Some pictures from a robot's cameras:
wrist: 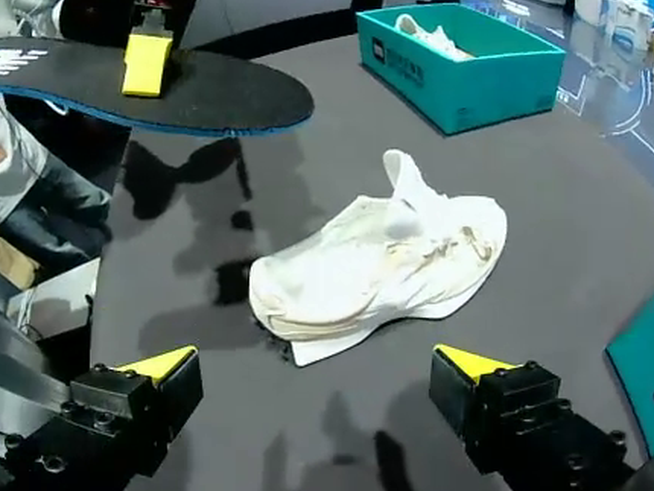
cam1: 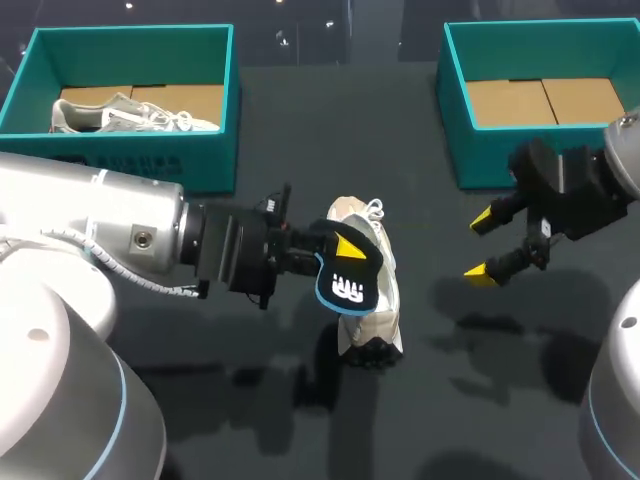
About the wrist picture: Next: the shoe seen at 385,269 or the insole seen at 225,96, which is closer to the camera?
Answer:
the insole
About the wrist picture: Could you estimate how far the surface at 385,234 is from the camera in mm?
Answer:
243 mm
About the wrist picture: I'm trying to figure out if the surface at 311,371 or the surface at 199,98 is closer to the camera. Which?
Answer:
the surface at 199,98
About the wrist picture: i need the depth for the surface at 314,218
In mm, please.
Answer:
428 mm
